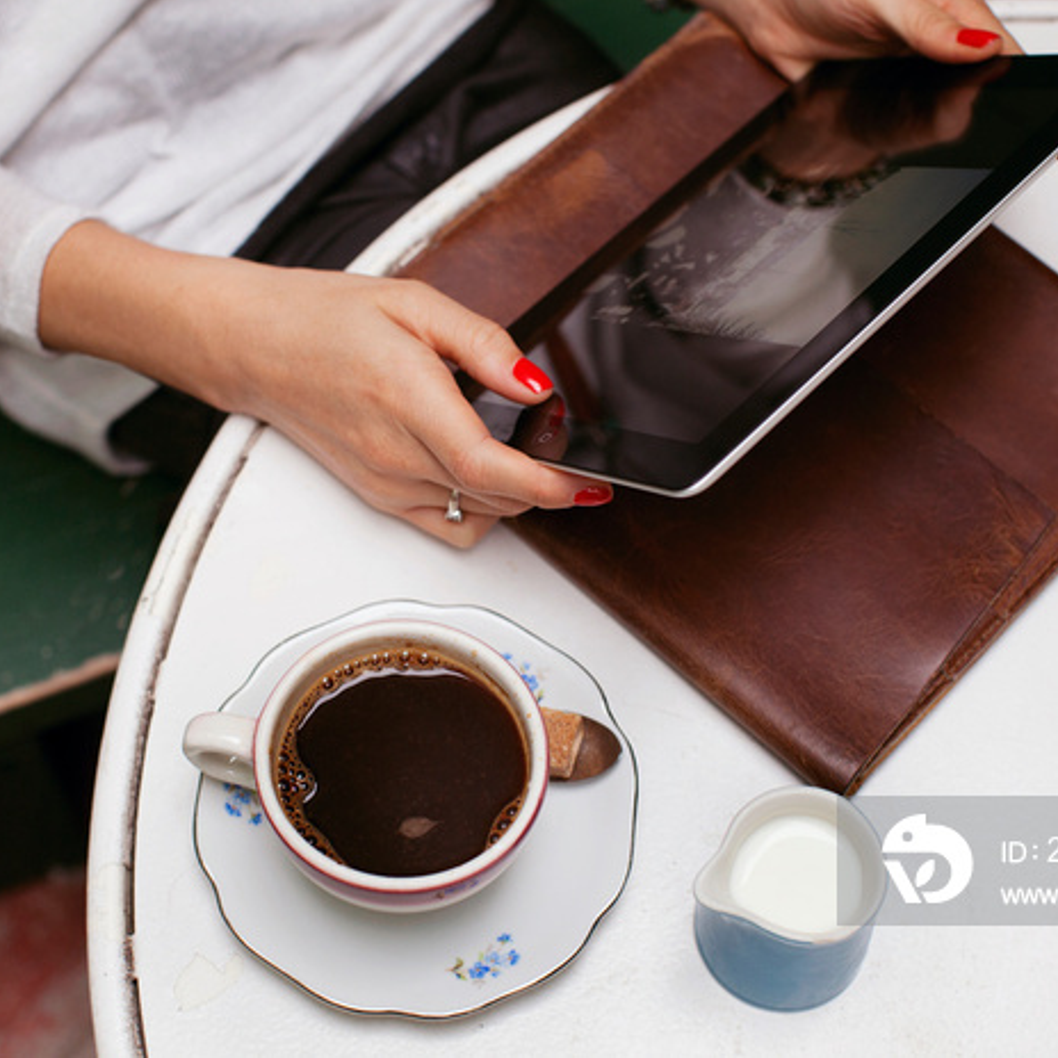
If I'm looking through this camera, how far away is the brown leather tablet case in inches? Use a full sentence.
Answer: The depth at the brown leather tablet case is 23.7 in.
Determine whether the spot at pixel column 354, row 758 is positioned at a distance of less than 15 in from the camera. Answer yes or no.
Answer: No
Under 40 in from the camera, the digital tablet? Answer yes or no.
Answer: Yes
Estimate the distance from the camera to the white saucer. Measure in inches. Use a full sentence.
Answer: The range from the camera to the white saucer is 21.0 in.
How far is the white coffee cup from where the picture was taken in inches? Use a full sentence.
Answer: The camera sees the white coffee cup at a depth of 20.5 in.
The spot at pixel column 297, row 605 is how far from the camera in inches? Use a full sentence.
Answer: The camera is separated from the spot at pixel column 297, row 605 by 23.5 in.
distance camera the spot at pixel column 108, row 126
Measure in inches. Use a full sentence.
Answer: The depth of the spot at pixel column 108, row 126 is 28.7 in.
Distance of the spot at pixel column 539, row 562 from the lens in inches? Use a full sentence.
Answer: The distance between the lens and the spot at pixel column 539, row 562 is 24.0 in.
